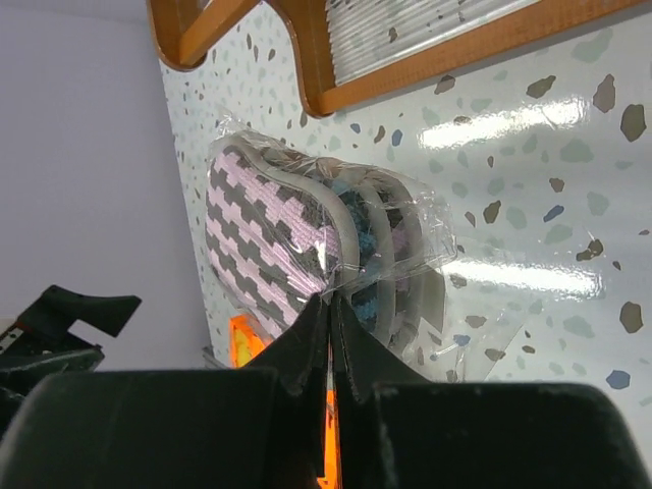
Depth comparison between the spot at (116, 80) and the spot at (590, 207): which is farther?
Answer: Seen from the camera, of the spot at (116, 80) and the spot at (590, 207) the further one is the spot at (116, 80).
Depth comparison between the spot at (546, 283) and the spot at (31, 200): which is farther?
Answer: Seen from the camera, of the spot at (546, 283) and the spot at (31, 200) the further one is the spot at (31, 200).
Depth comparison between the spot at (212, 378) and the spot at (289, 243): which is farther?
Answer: Seen from the camera, of the spot at (212, 378) and the spot at (289, 243) the further one is the spot at (289, 243).
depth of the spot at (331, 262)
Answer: The depth of the spot at (331, 262) is 140 mm.
